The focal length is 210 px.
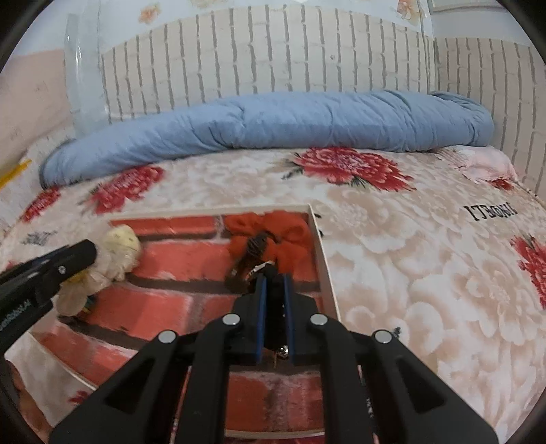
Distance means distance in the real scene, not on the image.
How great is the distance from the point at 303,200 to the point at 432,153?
602 mm

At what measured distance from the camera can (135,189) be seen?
0.42 meters

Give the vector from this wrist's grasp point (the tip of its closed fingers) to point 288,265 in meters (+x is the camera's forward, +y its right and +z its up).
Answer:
(0.071, 0.013, -0.003)

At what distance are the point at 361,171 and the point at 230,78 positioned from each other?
0.76 meters

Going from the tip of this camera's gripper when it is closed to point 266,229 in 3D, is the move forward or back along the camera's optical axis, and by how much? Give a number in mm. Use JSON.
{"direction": "forward", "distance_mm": 81}

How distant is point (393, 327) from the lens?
15.3cm

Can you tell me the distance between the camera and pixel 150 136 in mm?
515

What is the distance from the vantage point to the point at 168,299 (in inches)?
7.38

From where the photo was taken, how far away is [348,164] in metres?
0.45

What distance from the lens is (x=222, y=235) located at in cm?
26.8

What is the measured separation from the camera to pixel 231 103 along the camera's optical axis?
0.57 m

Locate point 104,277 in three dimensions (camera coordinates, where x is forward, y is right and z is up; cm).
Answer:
(17.3, -18.9, -5.9)

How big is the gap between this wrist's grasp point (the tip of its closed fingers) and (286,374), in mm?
78

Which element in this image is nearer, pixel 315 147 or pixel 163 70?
pixel 315 147

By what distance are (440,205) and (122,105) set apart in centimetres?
134.0

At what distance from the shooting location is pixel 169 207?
334 mm

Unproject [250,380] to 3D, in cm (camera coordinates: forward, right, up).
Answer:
(12.7, -1.8, -11.8)

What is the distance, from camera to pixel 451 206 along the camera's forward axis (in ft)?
0.97

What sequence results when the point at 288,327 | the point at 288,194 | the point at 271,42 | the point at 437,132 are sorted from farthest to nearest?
the point at 271,42 > the point at 437,132 > the point at 288,194 > the point at 288,327

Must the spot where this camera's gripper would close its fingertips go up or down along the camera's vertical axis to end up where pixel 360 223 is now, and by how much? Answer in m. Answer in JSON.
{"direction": "up", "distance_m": 0.037}

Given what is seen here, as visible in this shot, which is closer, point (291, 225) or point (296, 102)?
point (291, 225)

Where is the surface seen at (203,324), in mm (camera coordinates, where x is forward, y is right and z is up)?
(166, -63, -90)

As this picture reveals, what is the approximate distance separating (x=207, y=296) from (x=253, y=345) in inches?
5.64

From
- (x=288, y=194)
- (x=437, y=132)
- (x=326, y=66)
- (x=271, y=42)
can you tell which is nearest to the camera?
(x=288, y=194)

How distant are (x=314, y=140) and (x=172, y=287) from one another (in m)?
0.50

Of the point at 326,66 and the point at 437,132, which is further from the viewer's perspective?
the point at 326,66

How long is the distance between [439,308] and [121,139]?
2.773 feet
